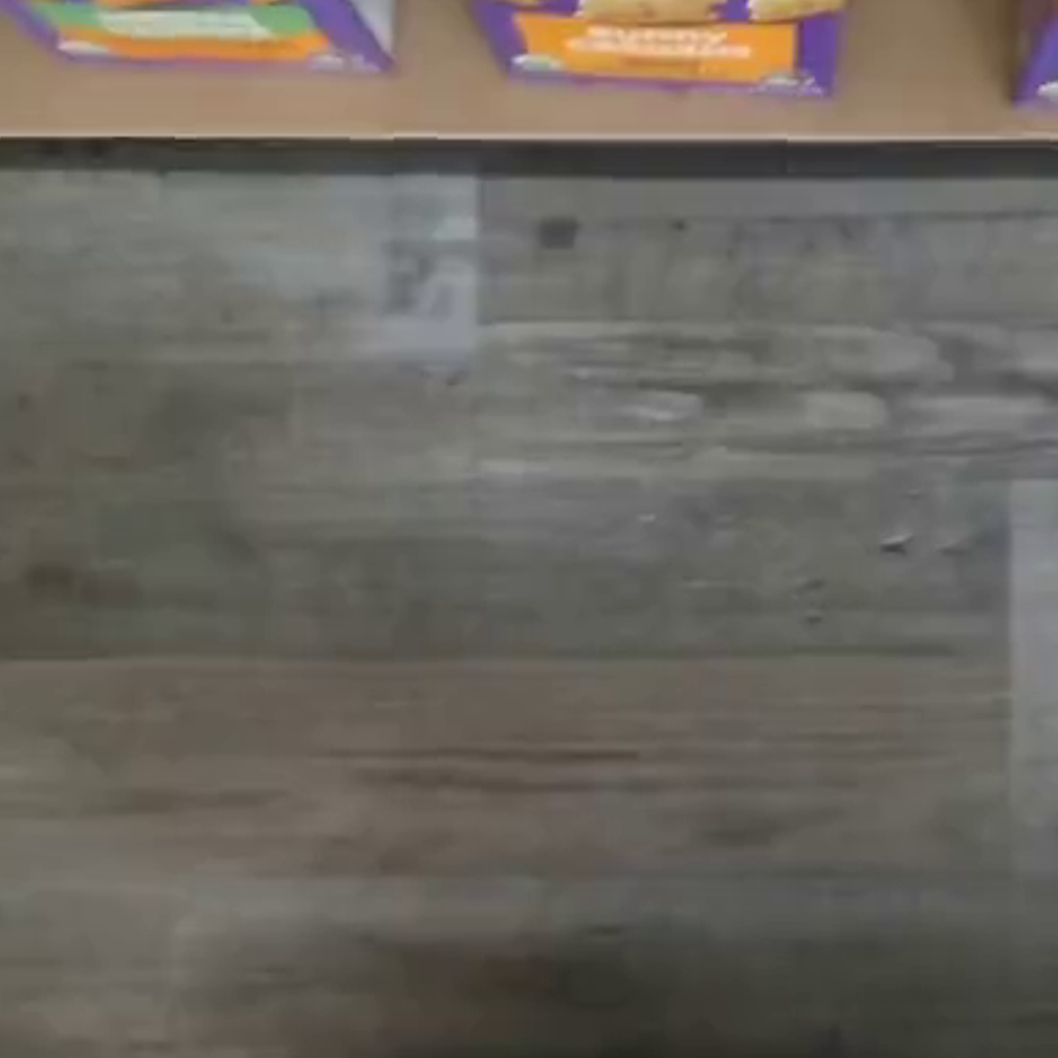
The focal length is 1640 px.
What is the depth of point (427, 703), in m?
0.77
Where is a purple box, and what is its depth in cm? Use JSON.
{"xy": [665, 12], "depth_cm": 60.2}
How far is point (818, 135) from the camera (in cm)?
69.9
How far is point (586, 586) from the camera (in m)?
0.77
